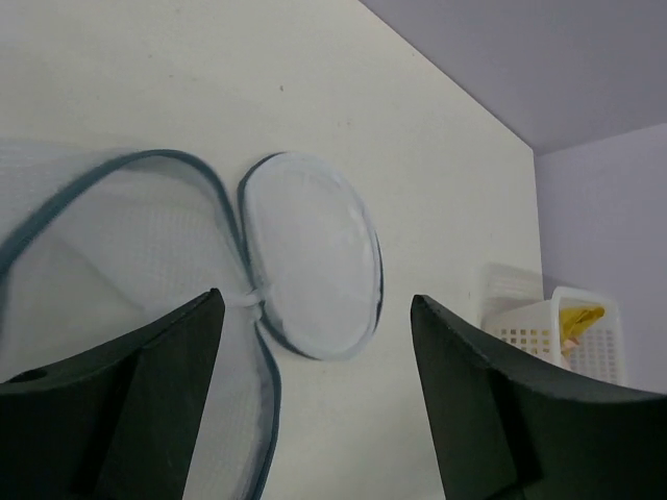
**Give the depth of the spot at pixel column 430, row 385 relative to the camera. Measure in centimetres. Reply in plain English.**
About 12.1 cm.

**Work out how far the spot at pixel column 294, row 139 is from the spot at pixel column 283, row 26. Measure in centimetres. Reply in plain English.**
Around 9.9 cm.

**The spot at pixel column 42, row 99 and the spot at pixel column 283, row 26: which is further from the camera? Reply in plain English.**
The spot at pixel column 283, row 26 is the more distant one.

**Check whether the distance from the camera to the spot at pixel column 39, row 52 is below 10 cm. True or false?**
false

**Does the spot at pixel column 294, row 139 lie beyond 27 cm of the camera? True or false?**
true

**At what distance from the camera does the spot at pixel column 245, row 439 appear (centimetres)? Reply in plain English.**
27.8 cm, roughly.

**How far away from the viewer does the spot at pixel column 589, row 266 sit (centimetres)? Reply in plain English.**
Somewhere near 73.2 cm.

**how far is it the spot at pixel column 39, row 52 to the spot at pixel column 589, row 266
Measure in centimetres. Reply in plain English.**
It's about 81.9 cm.

